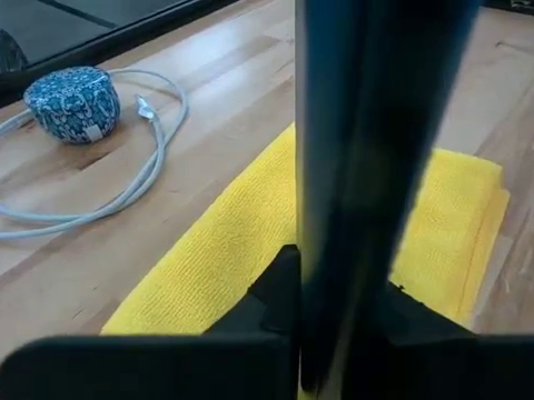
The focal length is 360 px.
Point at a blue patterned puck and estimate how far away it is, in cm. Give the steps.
Pixel: (71, 99)
Edge pixels: (37, 120), (114, 91)
Size in the image = √((114 - 37)² + (120 - 91)²) = 82 px
Real size ≈ 5.9 cm
Depth = focal length · real size / size in the image = 360 · 5.9 / 82 = 25.9 cm
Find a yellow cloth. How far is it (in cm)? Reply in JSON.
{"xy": [197, 282], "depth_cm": 19.6}
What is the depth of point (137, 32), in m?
0.420
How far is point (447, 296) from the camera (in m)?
0.188
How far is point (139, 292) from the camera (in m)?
0.190
